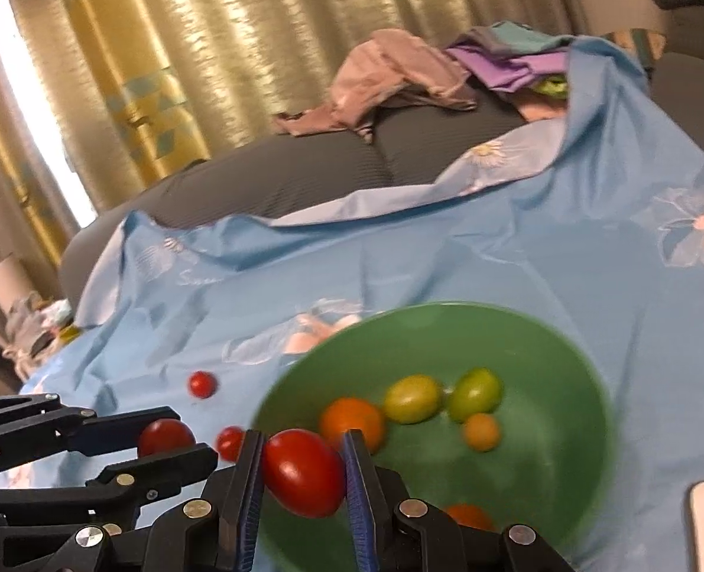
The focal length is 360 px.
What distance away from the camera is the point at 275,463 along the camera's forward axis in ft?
0.32

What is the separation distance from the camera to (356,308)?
1.289 ft

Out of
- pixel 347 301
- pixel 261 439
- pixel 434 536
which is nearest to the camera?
pixel 434 536

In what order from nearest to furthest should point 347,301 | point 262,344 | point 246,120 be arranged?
point 262,344, point 347,301, point 246,120

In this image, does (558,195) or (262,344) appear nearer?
(262,344)

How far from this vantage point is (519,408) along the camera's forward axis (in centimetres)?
22.9

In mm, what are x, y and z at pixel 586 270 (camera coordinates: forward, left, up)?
(373, -281, 30)

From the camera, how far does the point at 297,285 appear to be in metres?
0.51

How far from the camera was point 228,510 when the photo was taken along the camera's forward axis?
0.07 meters

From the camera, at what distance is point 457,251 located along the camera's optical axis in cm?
42.9

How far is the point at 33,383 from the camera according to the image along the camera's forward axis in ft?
1.59

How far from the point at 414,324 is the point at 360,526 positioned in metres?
0.20

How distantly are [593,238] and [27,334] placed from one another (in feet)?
3.71

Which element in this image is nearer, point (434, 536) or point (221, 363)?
point (434, 536)

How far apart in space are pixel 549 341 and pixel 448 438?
0.10 metres

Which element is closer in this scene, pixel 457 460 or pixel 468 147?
pixel 457 460

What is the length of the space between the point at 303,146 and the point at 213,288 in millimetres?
297

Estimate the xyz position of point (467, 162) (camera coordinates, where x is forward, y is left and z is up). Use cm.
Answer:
(52.4, -18.1, 19.4)

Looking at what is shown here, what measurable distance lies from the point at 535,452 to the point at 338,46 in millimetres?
1071

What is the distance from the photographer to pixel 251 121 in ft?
3.15

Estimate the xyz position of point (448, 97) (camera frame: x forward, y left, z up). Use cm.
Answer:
(53.1, -16.4, 31.3)

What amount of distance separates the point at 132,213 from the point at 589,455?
0.74 metres

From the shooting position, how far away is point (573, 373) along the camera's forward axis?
18.0cm
